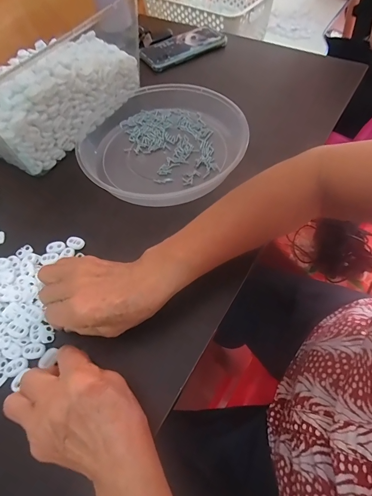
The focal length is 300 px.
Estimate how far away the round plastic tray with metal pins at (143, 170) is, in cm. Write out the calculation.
Edges: (77, 145), (248, 145)
Actual span across the line of sight ≈ 24.7 cm
Apparent span = 248 - 77 = 171 px
Depth = focal length · actual span / apparent span = 300 · 24.7 / 171 = 43.3 cm
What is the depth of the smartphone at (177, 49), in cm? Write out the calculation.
Edges: (145, 63), (221, 33)
Actual span across the line of sight ≈ 16.1 cm
Apparent span = √((221 - 145)² + (63 - 33)²) = 82 px
Depth = focal length · actual span / apparent span = 300 · 16.1 / 82 = 58.9 cm
